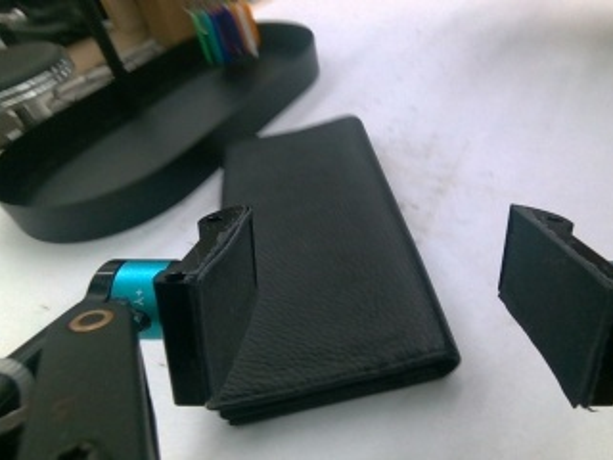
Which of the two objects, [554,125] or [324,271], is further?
[554,125]

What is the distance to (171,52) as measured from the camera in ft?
1.378

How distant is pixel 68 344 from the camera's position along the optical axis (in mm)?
64

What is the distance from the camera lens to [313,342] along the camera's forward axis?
0.166 m

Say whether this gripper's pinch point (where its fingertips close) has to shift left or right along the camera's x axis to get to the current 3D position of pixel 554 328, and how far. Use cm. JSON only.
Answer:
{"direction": "right", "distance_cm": 3.2}

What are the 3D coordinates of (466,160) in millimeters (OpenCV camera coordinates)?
(102, -45, 257)

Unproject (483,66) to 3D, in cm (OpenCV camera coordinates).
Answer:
(15.2, -14.1, 34.4)

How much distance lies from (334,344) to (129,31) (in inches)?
115.31

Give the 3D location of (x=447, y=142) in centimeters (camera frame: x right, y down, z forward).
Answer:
(9.5, -5.9, 27.3)

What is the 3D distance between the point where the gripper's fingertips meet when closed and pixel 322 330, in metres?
0.072

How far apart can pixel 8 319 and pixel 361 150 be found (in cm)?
21.6

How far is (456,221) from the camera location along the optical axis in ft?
0.723

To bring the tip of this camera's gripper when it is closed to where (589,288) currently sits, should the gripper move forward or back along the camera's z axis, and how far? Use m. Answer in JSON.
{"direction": "back", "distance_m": 0.040}

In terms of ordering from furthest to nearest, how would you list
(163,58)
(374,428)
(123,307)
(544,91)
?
(163,58), (544,91), (374,428), (123,307)

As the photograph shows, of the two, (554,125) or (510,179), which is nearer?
(510,179)

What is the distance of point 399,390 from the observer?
162 mm

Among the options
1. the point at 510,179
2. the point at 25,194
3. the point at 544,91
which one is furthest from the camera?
the point at 25,194

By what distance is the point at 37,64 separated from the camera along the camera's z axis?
0.988 meters

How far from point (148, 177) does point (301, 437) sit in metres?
0.176

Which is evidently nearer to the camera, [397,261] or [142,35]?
[397,261]

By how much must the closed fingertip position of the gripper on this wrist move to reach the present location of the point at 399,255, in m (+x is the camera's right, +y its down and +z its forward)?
(0.023, 0.010, 0.078)

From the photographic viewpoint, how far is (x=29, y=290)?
0.816 ft

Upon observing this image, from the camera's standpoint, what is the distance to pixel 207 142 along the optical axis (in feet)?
0.932

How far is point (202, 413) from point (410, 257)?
0.110 m

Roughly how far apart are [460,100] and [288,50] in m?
0.191

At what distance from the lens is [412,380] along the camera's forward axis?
0.158 metres
